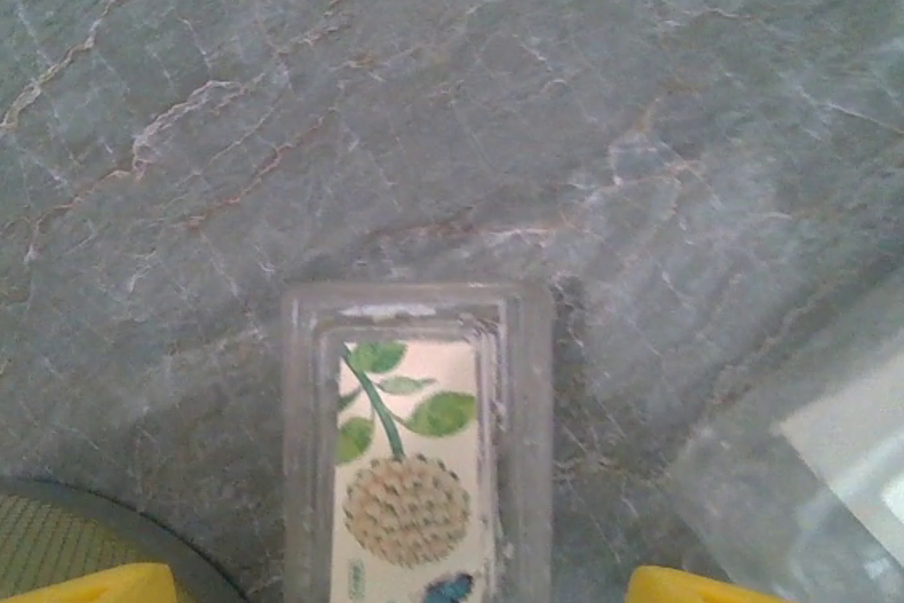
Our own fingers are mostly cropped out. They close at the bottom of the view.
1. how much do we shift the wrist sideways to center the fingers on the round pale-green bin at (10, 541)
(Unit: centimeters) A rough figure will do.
left by 10
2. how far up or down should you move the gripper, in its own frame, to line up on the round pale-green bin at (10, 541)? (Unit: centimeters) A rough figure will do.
down by 4
